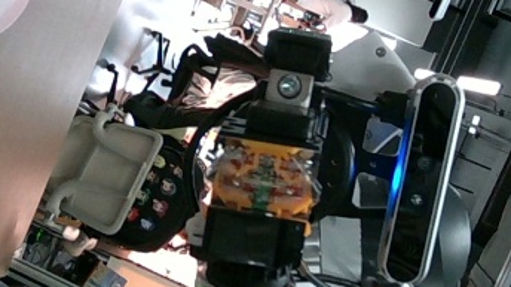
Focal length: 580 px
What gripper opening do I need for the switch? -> The switch is roughly 3.9 cm across.
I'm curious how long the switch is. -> The overall length of the switch works out to 5.9 cm.
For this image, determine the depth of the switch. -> The estimated depth of the switch from the camera is 32.8 cm.
